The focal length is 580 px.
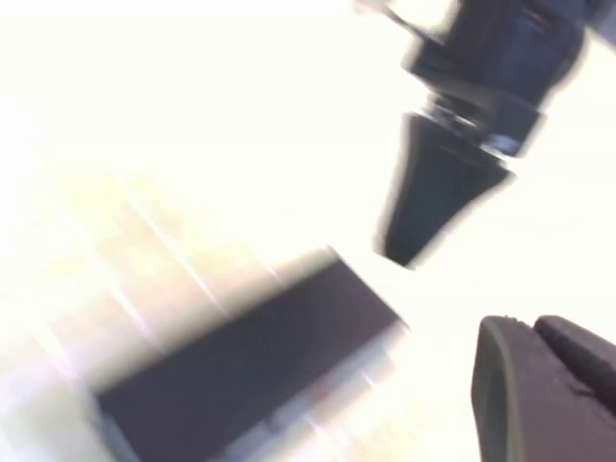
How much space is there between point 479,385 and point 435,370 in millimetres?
259

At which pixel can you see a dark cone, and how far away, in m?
(404, 245), 0.289 m

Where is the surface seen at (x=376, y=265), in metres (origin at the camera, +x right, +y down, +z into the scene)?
(0.052, 0.019, 0.413)

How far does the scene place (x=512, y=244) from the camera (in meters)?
0.455

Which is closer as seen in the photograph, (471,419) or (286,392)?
(286,392)

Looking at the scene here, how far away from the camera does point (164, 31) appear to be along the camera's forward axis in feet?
1.846

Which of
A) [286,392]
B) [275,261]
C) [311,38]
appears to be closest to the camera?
[286,392]

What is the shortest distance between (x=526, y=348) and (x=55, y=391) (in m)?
0.288

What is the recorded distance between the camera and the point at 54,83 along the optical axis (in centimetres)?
48.5

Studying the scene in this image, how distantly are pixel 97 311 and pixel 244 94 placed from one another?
251mm

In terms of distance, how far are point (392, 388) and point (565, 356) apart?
0.259 meters

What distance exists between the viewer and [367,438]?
316mm

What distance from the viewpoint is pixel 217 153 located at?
0.461 metres

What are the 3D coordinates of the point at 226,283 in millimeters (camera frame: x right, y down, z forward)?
(-51, 29, 380)

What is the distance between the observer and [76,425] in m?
0.308

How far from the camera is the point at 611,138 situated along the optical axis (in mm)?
591

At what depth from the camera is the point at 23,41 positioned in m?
0.511

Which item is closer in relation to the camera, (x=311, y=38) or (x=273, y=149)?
(x=273, y=149)
